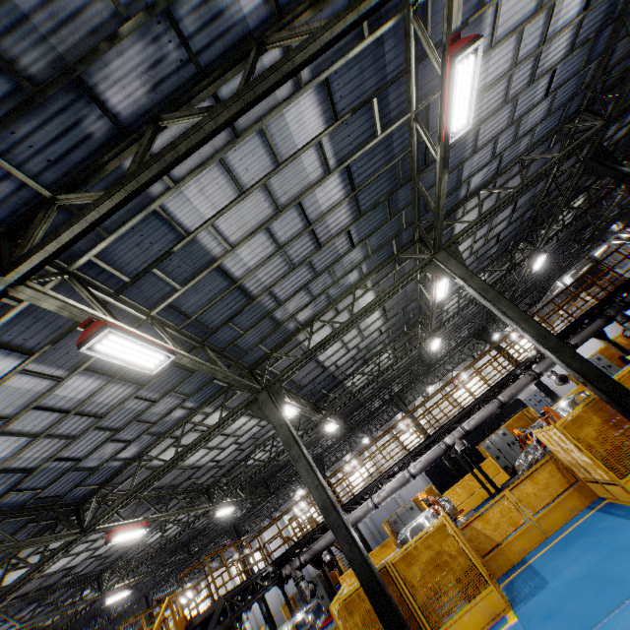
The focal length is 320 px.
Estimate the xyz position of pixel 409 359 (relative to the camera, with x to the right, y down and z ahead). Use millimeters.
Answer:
(7040, 3319, 23344)

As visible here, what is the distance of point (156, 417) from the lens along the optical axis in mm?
10203

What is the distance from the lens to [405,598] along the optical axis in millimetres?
8383

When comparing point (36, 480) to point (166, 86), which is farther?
point (36, 480)

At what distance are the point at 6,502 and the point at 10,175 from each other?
32.2 feet

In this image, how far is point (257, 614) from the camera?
110ft

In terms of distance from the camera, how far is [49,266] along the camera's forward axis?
5.16 m

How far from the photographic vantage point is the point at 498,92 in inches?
334

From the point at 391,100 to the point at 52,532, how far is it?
16.7 metres

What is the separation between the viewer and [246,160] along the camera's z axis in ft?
19.5

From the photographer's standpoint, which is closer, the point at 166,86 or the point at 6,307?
the point at 166,86

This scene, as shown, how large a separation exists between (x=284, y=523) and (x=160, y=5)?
42.6 metres

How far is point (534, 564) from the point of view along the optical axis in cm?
862

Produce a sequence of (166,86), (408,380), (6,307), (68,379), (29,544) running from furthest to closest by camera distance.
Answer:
(408,380)
(29,544)
(68,379)
(6,307)
(166,86)

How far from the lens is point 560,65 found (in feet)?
30.1

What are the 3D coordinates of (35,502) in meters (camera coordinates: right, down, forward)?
(-8.65, 5.81, 9.77)

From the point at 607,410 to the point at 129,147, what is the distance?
12510 millimetres

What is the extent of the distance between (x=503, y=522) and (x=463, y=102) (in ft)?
38.0

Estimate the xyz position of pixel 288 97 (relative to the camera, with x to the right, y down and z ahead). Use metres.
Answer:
(-0.46, -3.81, 5.53)

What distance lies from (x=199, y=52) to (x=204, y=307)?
200 inches

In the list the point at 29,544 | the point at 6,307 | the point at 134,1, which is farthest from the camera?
the point at 29,544

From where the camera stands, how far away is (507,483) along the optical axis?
1652cm

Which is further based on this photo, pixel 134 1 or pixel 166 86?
pixel 166 86
